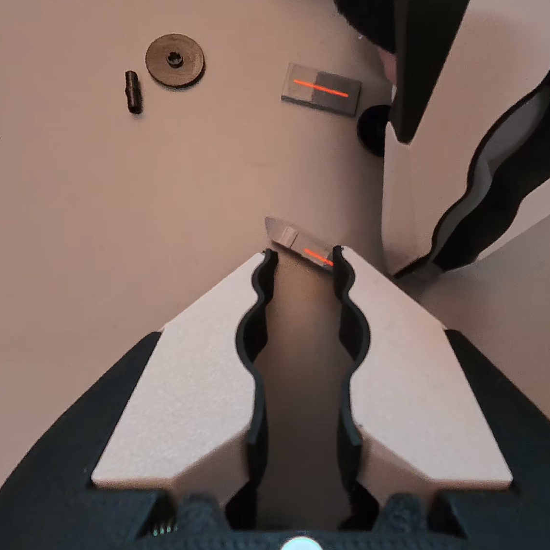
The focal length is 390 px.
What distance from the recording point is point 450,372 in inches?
3.09

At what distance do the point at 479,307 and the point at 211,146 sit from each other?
13.0 cm

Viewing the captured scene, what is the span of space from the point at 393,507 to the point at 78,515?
0.047 m

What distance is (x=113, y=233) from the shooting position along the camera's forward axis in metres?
0.160

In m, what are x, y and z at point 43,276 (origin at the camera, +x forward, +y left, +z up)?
(0.157, 0.087, -0.002)

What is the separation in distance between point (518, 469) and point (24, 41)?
22.2 centimetres

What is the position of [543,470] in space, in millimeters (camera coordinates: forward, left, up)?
(59, -44, -32)

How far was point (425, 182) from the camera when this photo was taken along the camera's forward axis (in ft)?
0.352

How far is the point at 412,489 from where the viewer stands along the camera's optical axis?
0.060m

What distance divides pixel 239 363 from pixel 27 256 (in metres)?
0.116

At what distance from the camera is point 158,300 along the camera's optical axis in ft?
0.510

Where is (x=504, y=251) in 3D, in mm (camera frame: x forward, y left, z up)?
(160, -99, 10)

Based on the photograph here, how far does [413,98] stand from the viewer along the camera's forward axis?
9.0 centimetres

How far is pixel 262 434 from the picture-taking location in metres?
0.073

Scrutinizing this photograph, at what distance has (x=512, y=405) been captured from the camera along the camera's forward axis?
70 mm

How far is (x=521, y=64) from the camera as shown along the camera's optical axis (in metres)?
0.084
